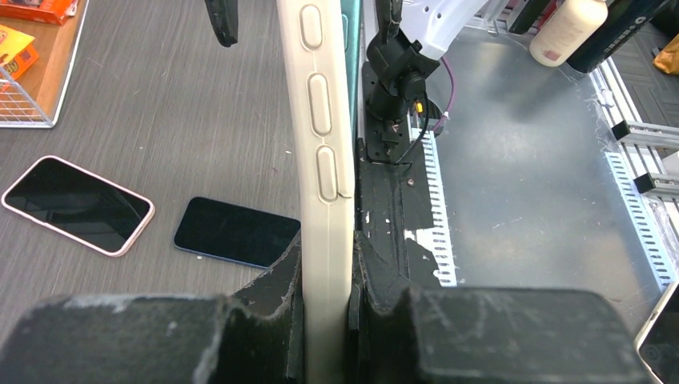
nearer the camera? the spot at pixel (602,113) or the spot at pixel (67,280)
spot at pixel (67,280)
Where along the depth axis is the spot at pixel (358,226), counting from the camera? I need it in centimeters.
47.3
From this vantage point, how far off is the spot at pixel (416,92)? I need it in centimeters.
45.7
